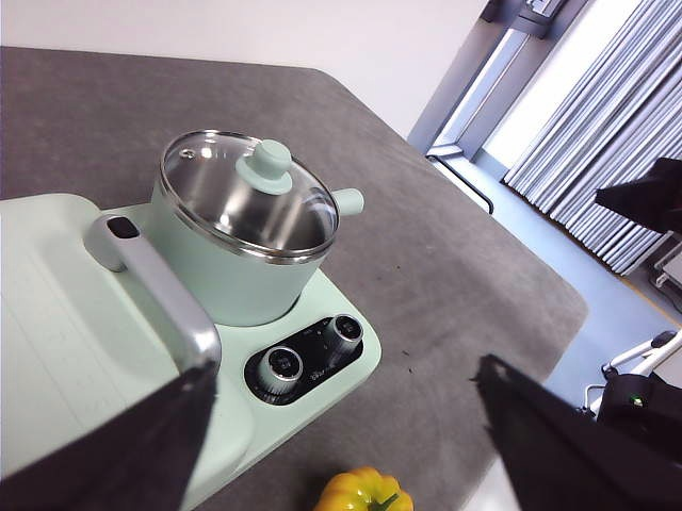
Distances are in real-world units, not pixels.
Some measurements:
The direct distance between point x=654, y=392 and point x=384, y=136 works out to 0.704m.
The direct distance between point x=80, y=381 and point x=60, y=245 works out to 0.113m.
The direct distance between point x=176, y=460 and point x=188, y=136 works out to 0.360m.
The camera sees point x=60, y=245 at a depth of 0.348m.
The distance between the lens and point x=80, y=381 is 0.287m.
